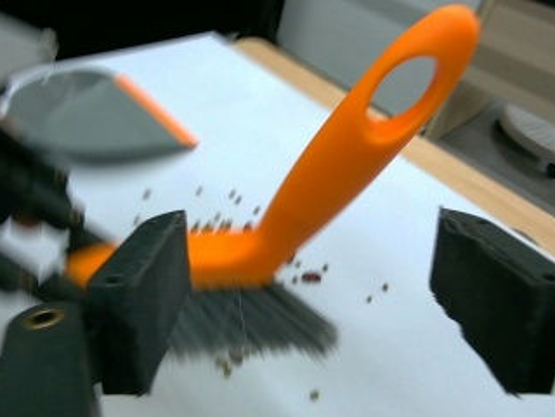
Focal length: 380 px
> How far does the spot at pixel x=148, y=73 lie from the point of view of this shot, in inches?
Depth: 20.4 inches.
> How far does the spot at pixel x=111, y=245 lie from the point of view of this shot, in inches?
Depth: 7.8 inches.
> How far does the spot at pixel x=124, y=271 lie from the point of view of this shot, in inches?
Depth: 2.7 inches.
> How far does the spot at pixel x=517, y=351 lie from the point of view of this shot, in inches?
Depth: 2.7 inches.
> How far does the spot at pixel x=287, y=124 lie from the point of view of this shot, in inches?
Depth: 18.6 inches.
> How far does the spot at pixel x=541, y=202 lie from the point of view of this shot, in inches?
Depth: 55.9 inches.
